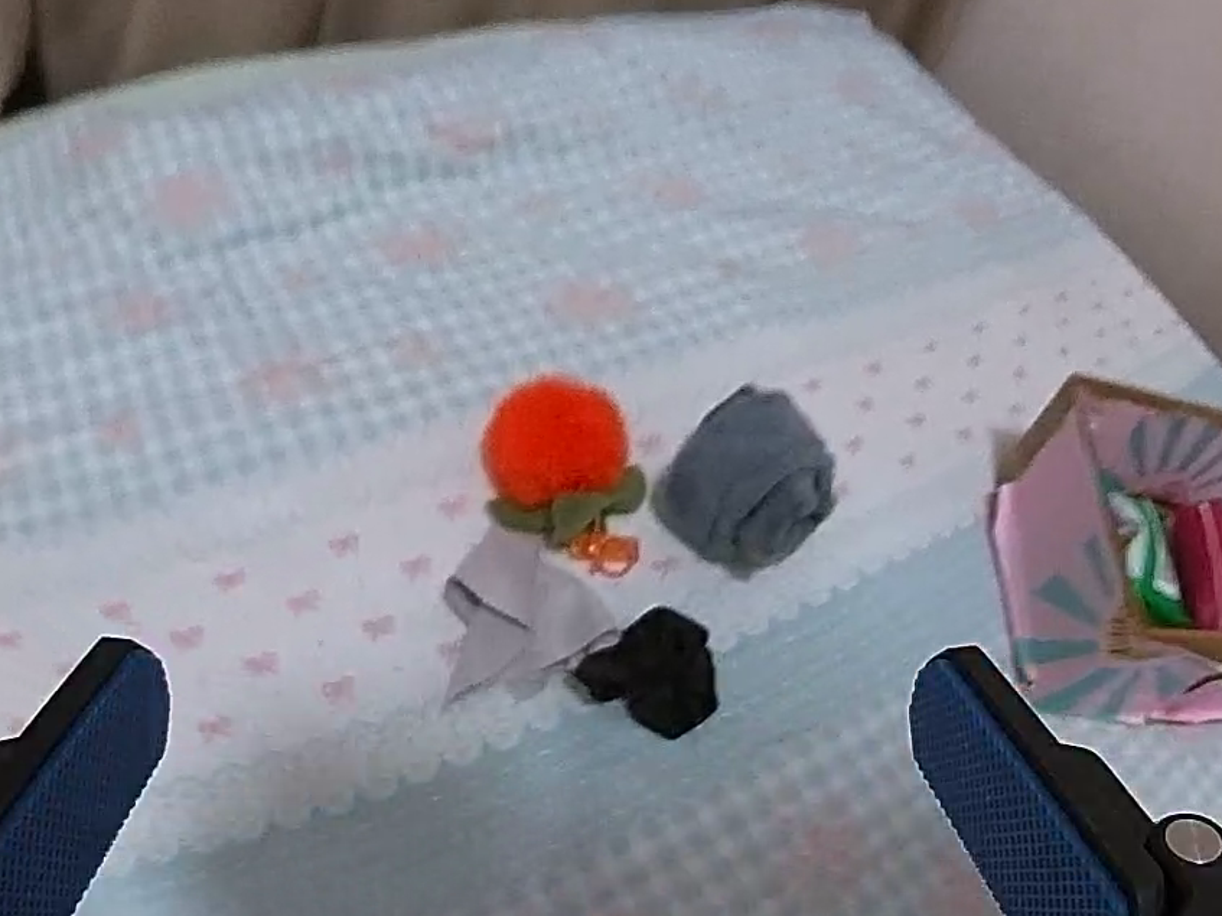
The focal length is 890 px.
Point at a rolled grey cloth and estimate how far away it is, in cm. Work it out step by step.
Pixel: (745, 481)
Edges: (689, 550), (811, 419)
Apparent size = √((811 − 689)² + (550 − 419)²) = 179 px
Actual size ≈ 9.4 cm
Distance from the camera = focal length × actual size / apparent size = 890 × 9.4 / 179 = 46.7 cm
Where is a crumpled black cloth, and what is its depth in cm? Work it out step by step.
Pixel: (651, 668)
Edges: (629, 718), (683, 615)
Apparent size = √((683 − 629)² + (718 − 615)²) = 116 px
Actual size ≈ 5.5 cm
Distance from the camera = focal length × actual size / apparent size = 890 × 5.5 / 116 = 42.2 cm
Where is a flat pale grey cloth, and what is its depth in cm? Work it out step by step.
Pixel: (522, 618)
Edges: (446, 583), (557, 675)
Apparent size = √((557 − 446)² + (675 − 583)²) = 144 px
Actual size ≈ 7.2 cm
Distance from the camera = focal length × actual size / apparent size = 890 × 7.2 / 144 = 44.5 cm
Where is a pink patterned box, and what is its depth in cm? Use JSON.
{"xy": [1062, 582], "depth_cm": 43.5}
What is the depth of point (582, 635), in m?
0.426
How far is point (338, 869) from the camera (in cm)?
33.9
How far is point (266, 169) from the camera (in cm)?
59.3
